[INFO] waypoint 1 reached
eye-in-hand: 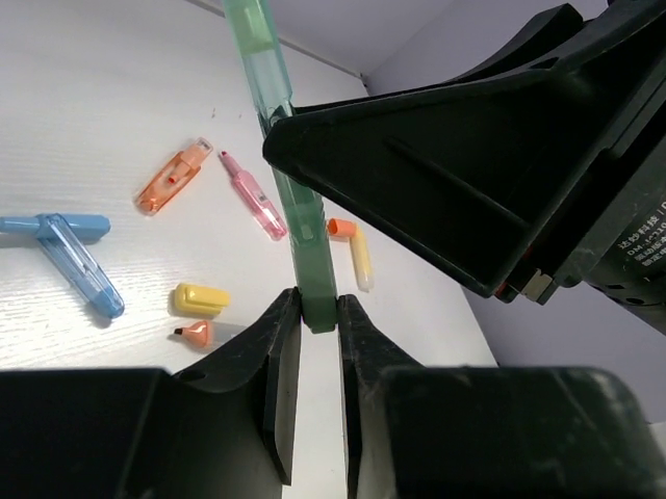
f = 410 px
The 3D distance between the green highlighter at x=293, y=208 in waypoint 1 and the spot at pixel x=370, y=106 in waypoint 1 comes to 38 millimetres.
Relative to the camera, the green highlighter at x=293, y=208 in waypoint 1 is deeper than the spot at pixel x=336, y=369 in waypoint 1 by 50 millimetres.
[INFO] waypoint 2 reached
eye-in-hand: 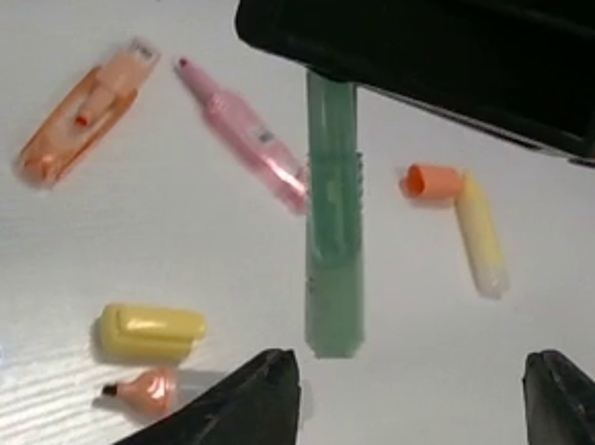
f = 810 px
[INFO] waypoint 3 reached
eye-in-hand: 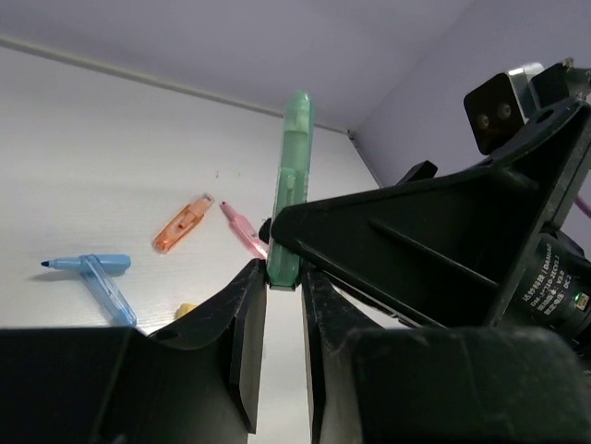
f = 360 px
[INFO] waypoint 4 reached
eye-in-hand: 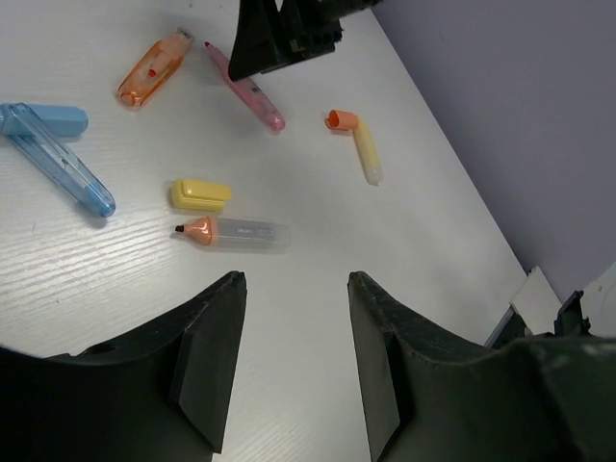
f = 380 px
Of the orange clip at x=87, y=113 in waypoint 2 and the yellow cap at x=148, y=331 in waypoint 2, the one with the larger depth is the orange clip.
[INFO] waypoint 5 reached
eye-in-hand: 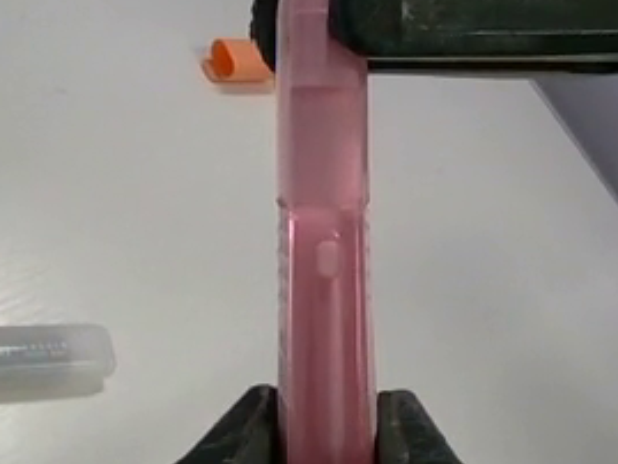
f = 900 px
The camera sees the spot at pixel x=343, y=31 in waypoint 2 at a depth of 170 millimetres.
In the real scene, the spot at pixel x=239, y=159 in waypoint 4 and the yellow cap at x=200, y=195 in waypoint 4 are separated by 77 millimetres, point to point.
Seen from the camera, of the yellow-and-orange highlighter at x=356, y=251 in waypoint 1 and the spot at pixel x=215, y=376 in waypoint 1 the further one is the yellow-and-orange highlighter at x=356, y=251 in waypoint 1.
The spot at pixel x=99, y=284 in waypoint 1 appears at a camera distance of 287 millimetres.
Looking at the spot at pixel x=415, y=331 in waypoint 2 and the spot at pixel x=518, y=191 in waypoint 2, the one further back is the spot at pixel x=518, y=191 in waypoint 2.
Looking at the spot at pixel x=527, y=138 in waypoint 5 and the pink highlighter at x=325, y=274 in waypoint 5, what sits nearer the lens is the pink highlighter at x=325, y=274 in waypoint 5.
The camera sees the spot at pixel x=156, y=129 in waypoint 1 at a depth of 407 millimetres.
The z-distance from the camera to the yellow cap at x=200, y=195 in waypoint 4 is 292 millimetres.
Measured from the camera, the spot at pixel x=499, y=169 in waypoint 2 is 629 millimetres away.
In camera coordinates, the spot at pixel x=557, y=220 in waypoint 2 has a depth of 633 millimetres.
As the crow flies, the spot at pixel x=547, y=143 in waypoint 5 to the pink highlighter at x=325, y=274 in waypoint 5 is 612 millimetres.
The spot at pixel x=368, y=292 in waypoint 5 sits 124 millimetres from the camera.
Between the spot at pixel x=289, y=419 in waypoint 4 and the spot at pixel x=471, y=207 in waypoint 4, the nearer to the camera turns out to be the spot at pixel x=289, y=419 in waypoint 4.
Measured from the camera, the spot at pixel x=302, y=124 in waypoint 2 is 536 millimetres away.
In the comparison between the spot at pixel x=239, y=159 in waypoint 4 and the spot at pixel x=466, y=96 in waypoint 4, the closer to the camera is the spot at pixel x=239, y=159 in waypoint 4.
